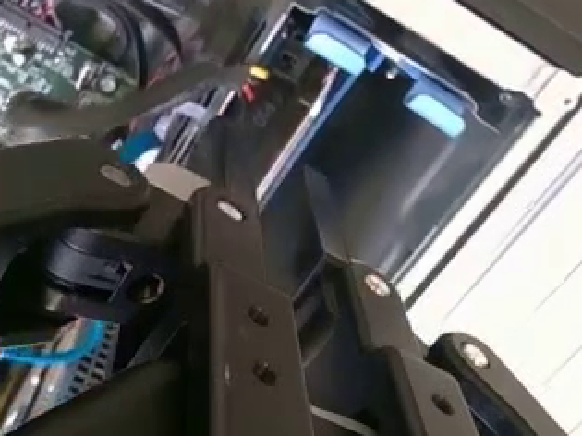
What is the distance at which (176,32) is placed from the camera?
1.064 feet

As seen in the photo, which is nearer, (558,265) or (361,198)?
(361,198)

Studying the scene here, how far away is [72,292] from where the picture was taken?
105 mm

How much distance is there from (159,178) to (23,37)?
0.232 m

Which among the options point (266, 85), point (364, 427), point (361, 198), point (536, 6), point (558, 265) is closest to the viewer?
point (364, 427)

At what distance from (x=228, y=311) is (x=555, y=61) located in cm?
12.5

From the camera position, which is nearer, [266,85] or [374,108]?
[266,85]

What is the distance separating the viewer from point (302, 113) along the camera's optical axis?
0.681ft

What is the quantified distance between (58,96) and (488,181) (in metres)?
0.215

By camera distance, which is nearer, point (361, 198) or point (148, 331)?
point (148, 331)

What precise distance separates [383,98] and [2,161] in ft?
0.745

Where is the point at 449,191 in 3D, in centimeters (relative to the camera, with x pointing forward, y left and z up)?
(22.1, -4.7, 0.8)

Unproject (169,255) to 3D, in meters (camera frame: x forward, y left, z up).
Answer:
(0.109, 0.018, -0.006)

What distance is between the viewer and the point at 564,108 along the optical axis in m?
0.187

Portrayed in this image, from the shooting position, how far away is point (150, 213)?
0.376 ft

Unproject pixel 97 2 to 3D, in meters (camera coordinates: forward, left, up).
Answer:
(0.313, 0.085, 0.094)

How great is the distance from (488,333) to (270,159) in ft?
0.832

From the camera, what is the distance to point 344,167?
1.009 ft

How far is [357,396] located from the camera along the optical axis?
0.106 m

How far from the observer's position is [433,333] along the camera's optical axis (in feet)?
1.387

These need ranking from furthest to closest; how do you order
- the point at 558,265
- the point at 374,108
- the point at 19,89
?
the point at 558,265, the point at 19,89, the point at 374,108

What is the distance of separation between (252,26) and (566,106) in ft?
0.277

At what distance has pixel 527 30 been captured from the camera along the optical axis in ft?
0.582
